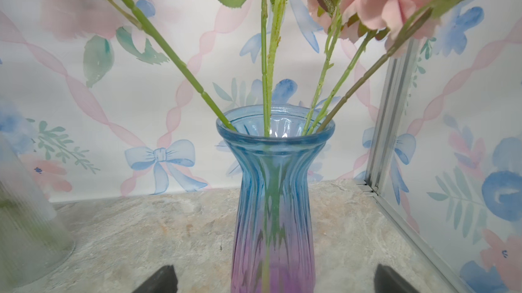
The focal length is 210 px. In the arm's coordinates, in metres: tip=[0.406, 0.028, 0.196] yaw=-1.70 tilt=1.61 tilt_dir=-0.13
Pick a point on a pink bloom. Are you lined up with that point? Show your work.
Pink bloom: pixel (504, 256)
Spot straight below the gripper: below the image
Gap right in the image: about 0.316 m
Gap up in the image: about 0.140 m
Image right, in the arm's axes = (cos(yaw), sin(yaw)) = (cos(-1.70), sin(-1.70)) = (-0.129, -0.992)
Image up, in the arm's axes = (-sin(yaw), cos(yaw)) = (0.992, -0.129)
Move = gap right * image right + gap up * image up = 0.316 * (-0.129, -0.992) + 0.140 * (0.992, -0.129) = (0.098, -0.332) m
Target = tip + move = (0.406, 0.028) + (0.098, -0.332) = (0.504, -0.304) m
Length of the move = sqrt(0.098^2 + (-0.332)^2) = 0.346 m
Lined up (within 0.02 m)? 0.346 >= 0.02, so no
